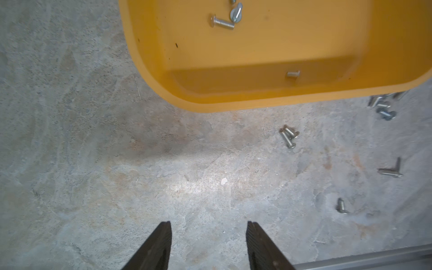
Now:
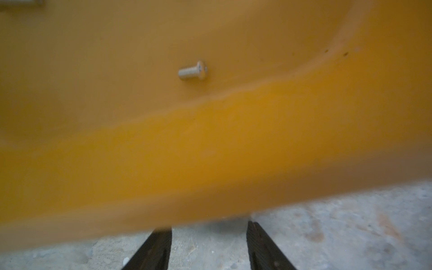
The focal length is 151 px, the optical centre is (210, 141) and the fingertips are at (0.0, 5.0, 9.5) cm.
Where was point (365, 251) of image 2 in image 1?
[347, 175]
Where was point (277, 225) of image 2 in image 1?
[311, 158]
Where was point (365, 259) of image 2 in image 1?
[347, 180]
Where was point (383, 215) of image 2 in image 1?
[356, 155]
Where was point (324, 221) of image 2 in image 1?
[332, 157]
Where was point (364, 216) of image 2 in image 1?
[348, 155]
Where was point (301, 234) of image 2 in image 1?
[322, 164]
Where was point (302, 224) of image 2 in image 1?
[323, 159]
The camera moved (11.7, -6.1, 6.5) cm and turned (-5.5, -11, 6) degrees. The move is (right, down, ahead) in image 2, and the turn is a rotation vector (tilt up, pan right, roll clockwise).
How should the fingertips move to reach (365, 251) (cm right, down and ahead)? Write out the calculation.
Match in image 1: (347, 175)
Lens distortion: small
With the camera's turn undone = (347, 175) rotated by (5.5, 11, -6) degrees = (412, 147)
Shift in y = 147 - 251 = -104 px
Pixels from centre = 147 - 141 = 6 px
Depth = (focal length * move down - pixels from centre * move ahead) / shift = (151 * (-6.1) - 6 * 6.5) / (-104) = (-921.1 - 39) / (-104) = -960.1 / (-104) = 9.2 cm
Right of the camera: about 9.6 cm
Down from the camera: about 6.3 cm
From the fingertips = (right, down, depth) - fingertips = (9.6, 6.3, 9.2) - (0.0, 5.0, 9.5) = (9.6, 1.3, -0.3) cm
Between the fingers? no
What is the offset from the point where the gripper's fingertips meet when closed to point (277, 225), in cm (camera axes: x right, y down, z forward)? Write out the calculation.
Match in image 1: (311, 158)
Lens distortion: small
With the camera's turn undone = (311, 158) rotated by (5.5, 11, -6) degrees = (360, 131)
Shift in y = 131 - 225 = -94 px
Pixels from centre = 131 - 141 = -10 px
Depth = (focal length * move down - pixels from centre * move ahead) / shift = (151 * (-6.1) - (-10) * 6.5) / (-94) = (-921.1 - (-65)) / (-94) = -856.1 / (-94) = 9.1 cm
Right of the camera: about 4.0 cm
Down from the camera: about 4.7 cm
From the fingertips = (right, down, depth) - fingertips = (4.0, 4.7, 9.1) - (0.0, 5.0, 9.5) = (4.0, -0.3, -0.4) cm
Between the fingers? maybe
